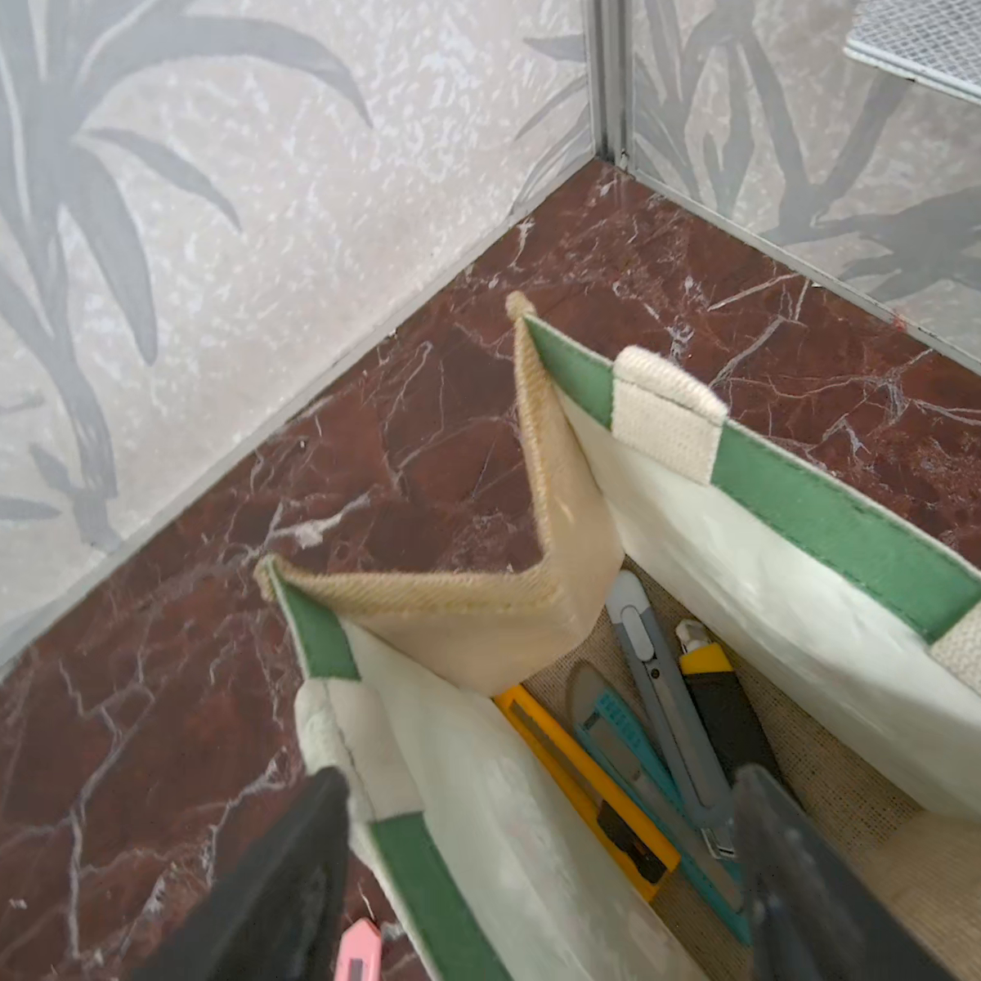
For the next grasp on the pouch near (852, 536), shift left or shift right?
right
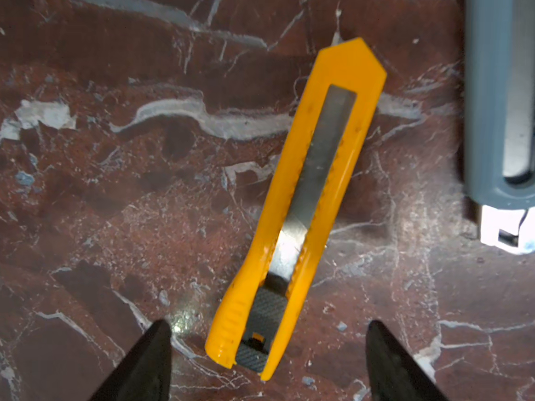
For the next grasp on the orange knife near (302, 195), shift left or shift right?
right
